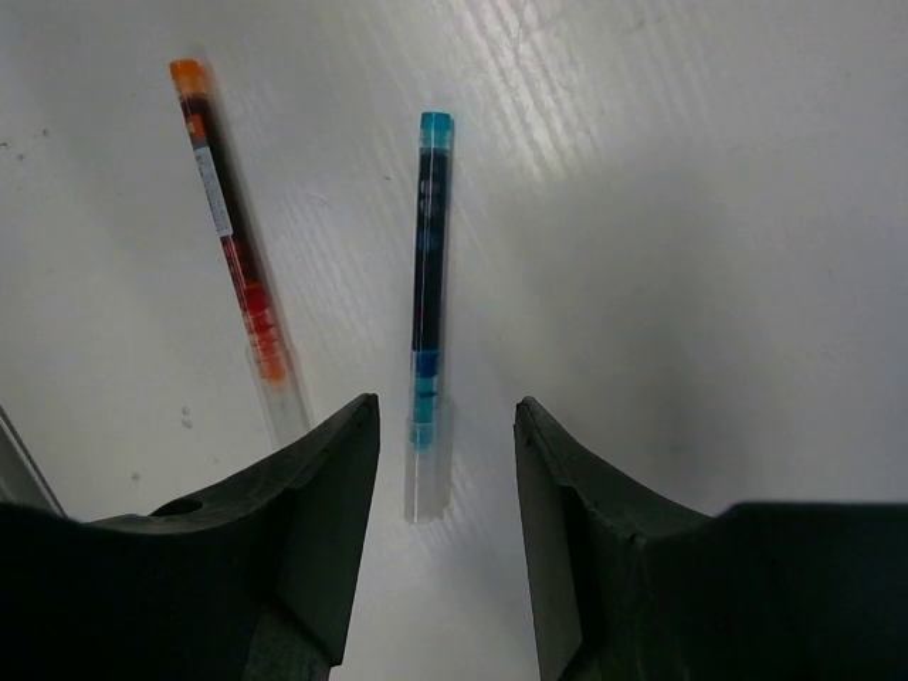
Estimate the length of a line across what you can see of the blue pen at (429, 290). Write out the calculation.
Real size ≈ 14.4 cm
Opposite edges: (423, 521), (434, 113)
Size in pixels = sqrt((434 - 423)^2 + (521 - 113)^2) = 408 px
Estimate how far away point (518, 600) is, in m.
0.211
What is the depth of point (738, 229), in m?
0.166
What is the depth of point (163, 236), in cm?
20.3
